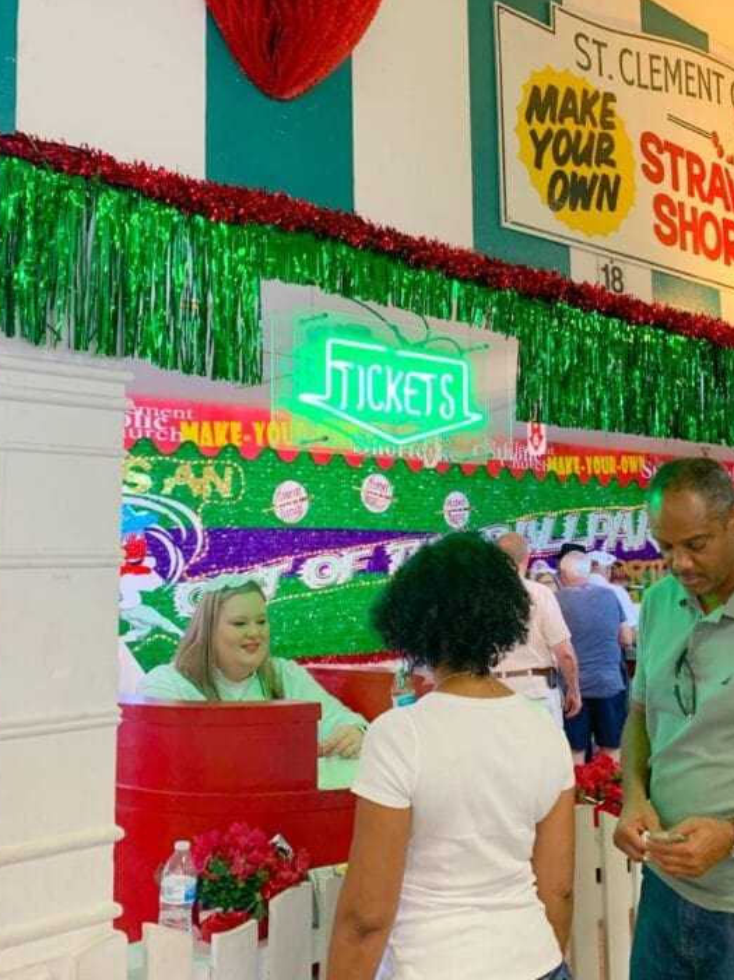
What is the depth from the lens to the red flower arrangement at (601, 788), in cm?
272.3
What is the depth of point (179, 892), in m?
2.11
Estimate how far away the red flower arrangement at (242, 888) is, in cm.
206.4
